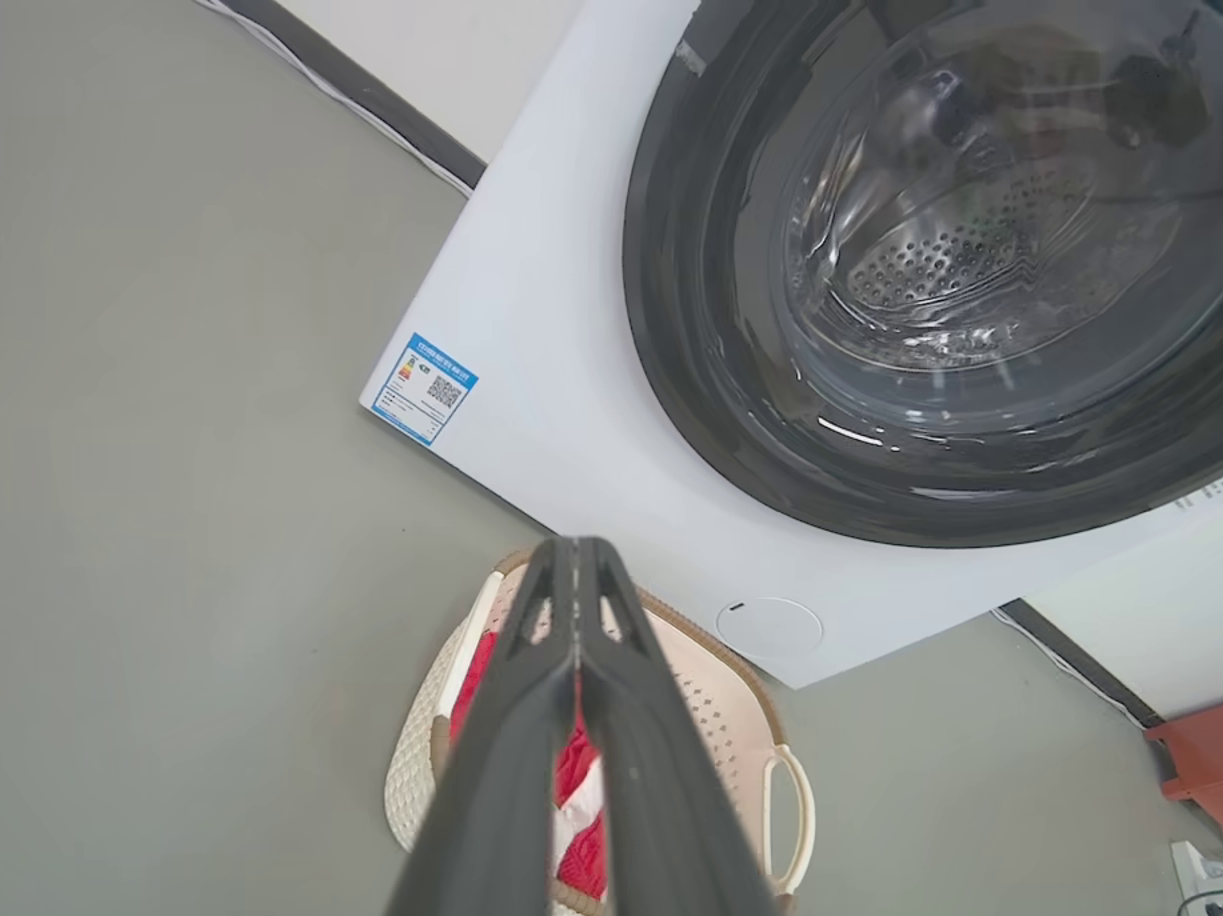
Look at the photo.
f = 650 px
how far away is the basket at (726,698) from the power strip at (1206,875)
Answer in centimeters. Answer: 127.2 cm
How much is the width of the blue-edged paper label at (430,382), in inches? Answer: 2.8 in
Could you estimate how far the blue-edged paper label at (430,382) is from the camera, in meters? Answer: 0.627 m
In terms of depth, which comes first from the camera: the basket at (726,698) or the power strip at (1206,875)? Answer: the basket
